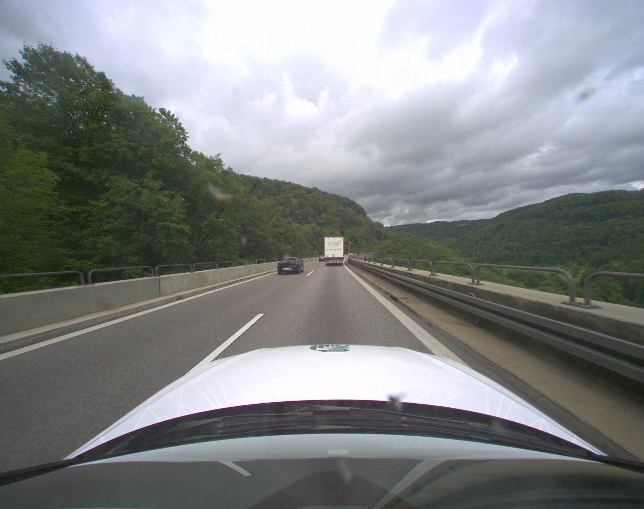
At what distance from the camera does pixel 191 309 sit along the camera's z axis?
6965mm

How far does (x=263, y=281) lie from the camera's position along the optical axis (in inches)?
563

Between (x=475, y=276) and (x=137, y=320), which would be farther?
(x=137, y=320)

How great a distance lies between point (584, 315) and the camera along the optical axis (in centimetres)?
252

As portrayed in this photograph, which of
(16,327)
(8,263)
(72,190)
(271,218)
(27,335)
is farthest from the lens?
(271,218)

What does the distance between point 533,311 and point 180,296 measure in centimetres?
978

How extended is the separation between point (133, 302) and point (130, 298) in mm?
146

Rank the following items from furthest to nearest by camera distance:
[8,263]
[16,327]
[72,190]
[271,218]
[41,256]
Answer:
1. [271,218]
2. [72,190]
3. [41,256]
4. [8,263]
5. [16,327]

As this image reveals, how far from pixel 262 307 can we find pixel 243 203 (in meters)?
24.5

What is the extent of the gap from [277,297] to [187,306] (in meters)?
2.81

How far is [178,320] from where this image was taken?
19.3 feet

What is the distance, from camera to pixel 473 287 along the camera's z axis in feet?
14.8

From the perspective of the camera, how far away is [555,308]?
2842mm

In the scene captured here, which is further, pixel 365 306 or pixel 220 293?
pixel 220 293

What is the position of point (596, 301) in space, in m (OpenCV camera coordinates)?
(3.13, 0.55, 2.79)

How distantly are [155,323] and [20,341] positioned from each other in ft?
6.40

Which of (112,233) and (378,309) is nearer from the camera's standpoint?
(378,309)

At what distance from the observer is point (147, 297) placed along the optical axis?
8018mm

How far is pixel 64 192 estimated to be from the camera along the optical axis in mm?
20982

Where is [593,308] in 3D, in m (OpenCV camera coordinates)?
(2.79, 0.57, 2.51)

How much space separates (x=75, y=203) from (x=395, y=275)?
26.1 m

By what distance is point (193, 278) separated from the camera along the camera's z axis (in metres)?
10.8

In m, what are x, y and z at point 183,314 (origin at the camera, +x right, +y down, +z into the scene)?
(-3.76, 1.60, 6.33)
